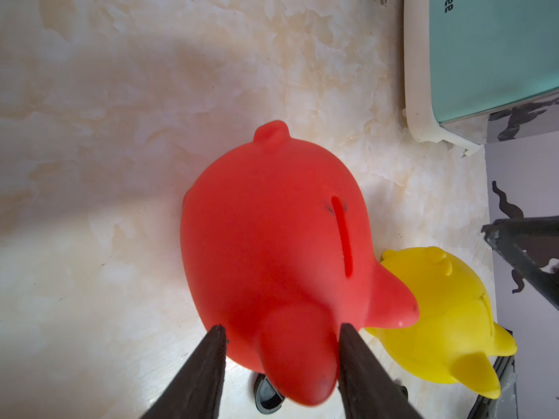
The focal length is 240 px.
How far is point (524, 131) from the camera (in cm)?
30.3
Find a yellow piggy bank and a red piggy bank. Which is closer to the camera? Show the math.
Yellow piggy bank: at (443, 349), depth ≈ 19.9 cm
Red piggy bank: at (286, 274), depth ≈ 9.0 cm
Compare the depths: 9.0 < 19.9
Closer: red piggy bank
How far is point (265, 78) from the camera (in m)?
0.197
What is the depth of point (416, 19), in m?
0.287
